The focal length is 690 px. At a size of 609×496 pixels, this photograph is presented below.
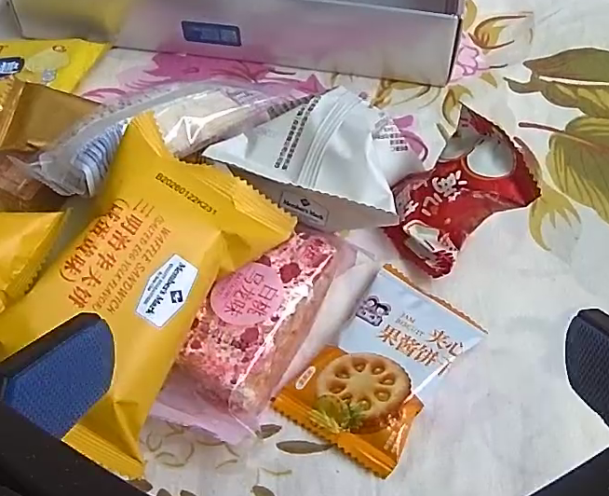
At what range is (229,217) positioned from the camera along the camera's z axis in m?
0.245

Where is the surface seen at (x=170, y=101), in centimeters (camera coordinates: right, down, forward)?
(-5.9, -6.3, 29.7)

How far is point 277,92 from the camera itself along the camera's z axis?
335 millimetres

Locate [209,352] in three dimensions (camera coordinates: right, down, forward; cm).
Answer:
(-3.3, 3.6, 23.7)

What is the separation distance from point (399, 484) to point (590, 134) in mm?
202

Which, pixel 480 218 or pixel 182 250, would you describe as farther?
pixel 480 218

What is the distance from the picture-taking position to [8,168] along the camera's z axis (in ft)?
0.984

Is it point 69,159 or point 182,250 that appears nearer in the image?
point 182,250

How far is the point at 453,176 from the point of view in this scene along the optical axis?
266mm

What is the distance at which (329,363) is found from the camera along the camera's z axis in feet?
0.836

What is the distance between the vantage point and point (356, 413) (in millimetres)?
244

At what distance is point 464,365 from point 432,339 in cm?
1.9

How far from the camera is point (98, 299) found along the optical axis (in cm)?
21.6

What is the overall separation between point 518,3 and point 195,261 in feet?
0.903

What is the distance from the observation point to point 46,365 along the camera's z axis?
0.106 m

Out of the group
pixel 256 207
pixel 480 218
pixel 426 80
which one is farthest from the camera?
pixel 426 80

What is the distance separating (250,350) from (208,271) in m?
0.034

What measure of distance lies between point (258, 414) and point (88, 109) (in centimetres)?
15.9

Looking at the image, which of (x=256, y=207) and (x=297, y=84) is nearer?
(x=256, y=207)

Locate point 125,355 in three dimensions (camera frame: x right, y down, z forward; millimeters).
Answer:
(-57, 35, 214)

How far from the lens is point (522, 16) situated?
38.1cm

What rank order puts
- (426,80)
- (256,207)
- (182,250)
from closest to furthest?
(182,250)
(256,207)
(426,80)

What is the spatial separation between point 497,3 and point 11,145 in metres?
0.287
